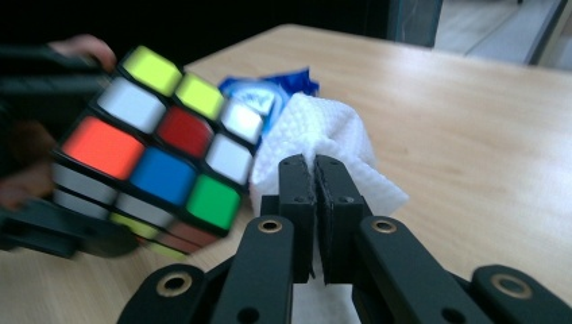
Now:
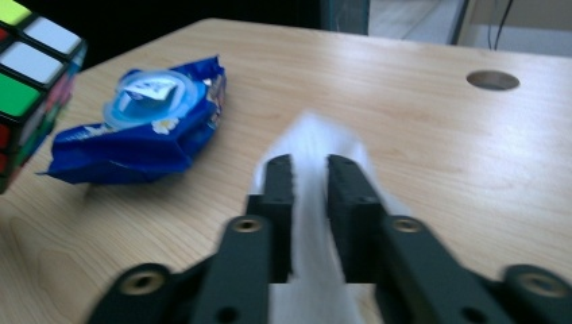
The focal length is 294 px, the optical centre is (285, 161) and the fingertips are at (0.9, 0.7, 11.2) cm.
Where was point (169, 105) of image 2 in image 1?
[269, 119]
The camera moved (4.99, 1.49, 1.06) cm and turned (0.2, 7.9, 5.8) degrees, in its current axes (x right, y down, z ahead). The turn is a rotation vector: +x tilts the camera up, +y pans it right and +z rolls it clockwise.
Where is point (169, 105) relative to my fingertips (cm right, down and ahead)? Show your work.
Match in image 1: (269, 119)
Lens distortion: small
Without the rotation = (269, 119) rotated by (-0.2, -7.9, -5.8) degrees = (224, 123)
Disparity in x = 224 − 169 = 55 px
Pixels from centre = 224 − 285 = -61 px
Depth = (focal length × move right − pixels from centre × move ahead) / disparity = (294 × 4.99 − (-61) × 1.06) / 55 = (1467.06 − (-64.66)) / 55 = 1531.72 / 55 = 27.8 cm
Right of the camera = (x − centre x) × depth / focal length = (169 − 285) × 27.8 / 294 = -11.0 cm
Down from the camera = (y − centre y) × depth / focal length = (105 − 161) × 27.8 / 294 = -5.3 cm
From the fingertips = (right, down, depth) − fingertips = (-11.0, -5.3, 27.8) − (0.9, 0.7, 11.2) = (-11.9, -6.0, 16.6) cm
Between the fingers? no
